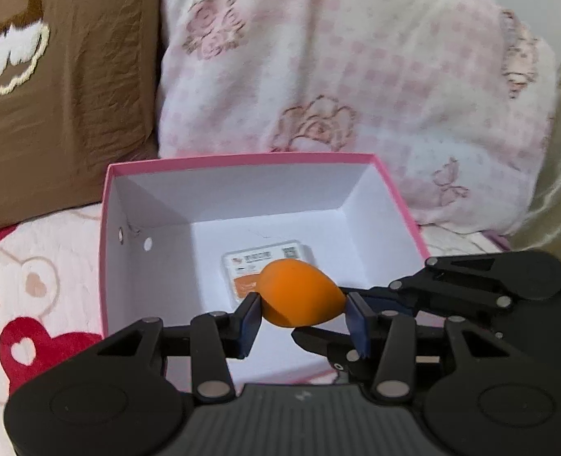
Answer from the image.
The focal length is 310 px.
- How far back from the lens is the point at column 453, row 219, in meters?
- 0.421 meters
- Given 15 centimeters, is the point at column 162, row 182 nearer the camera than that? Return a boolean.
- false
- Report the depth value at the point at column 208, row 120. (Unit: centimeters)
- 32.3 centimeters
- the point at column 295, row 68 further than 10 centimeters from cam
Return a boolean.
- true
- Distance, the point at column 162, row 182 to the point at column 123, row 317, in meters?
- 0.131 meters
